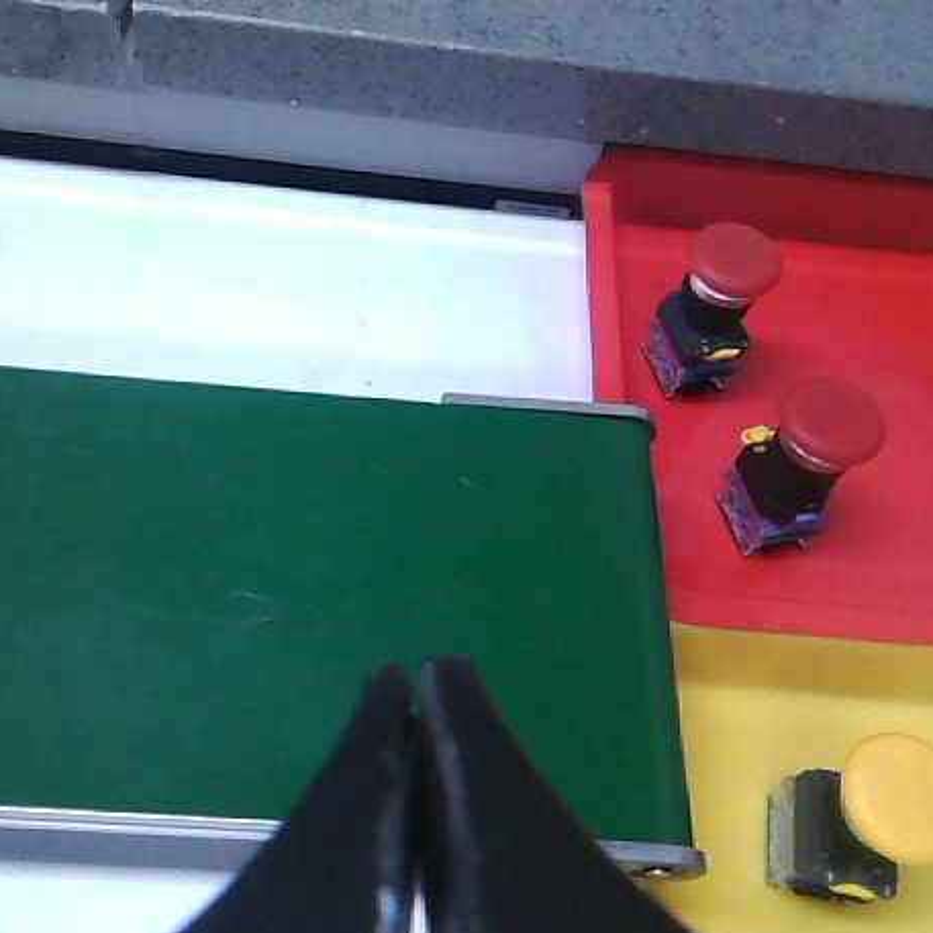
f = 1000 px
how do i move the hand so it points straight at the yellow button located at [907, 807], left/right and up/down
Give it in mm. Right by 136mm, down by 121mm.
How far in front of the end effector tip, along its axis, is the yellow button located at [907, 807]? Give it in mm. 139mm.
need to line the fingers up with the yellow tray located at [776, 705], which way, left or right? Right.
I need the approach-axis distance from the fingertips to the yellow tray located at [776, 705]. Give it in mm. 228mm.
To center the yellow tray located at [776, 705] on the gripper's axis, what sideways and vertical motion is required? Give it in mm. Right by 132mm, down by 146mm.
